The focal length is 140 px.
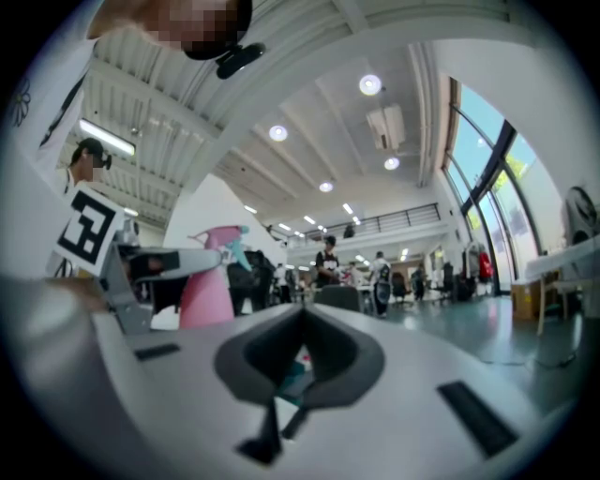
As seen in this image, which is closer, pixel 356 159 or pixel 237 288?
pixel 237 288

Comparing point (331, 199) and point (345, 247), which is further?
point (331, 199)

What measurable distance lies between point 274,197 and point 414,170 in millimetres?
7855

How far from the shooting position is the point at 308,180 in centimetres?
726.1

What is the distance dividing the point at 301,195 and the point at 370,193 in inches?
158.45

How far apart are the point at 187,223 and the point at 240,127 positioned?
2.486 m

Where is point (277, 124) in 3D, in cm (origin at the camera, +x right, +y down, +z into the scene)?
(-102.3, -424.3, 450.6)

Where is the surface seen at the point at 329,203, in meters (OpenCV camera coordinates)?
(1.303, -1.677, 7.284)

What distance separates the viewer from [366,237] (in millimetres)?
5827

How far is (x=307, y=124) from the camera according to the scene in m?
4.492

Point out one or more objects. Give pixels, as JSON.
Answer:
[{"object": "bottle", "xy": [209, 282]}]

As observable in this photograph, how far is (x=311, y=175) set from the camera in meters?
7.190

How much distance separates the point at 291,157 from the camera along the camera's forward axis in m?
6.017

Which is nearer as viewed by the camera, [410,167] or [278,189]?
[410,167]

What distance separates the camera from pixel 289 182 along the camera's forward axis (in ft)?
25.013

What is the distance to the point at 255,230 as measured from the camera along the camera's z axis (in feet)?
15.571

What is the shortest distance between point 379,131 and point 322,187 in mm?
3198

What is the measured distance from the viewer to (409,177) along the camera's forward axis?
212.20 inches
